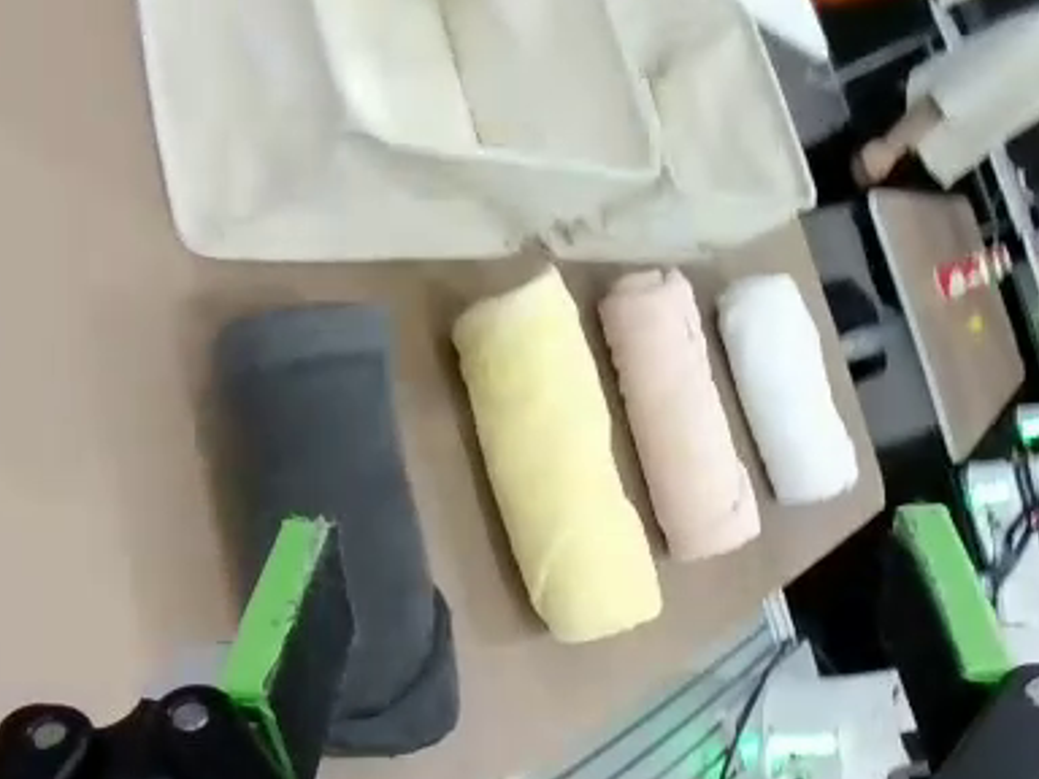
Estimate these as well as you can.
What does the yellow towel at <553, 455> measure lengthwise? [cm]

approximately 21.2 centimetres

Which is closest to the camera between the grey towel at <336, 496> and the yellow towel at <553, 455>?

the grey towel

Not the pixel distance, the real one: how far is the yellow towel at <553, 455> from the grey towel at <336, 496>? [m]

approximately 0.181 metres

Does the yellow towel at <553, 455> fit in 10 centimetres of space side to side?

yes

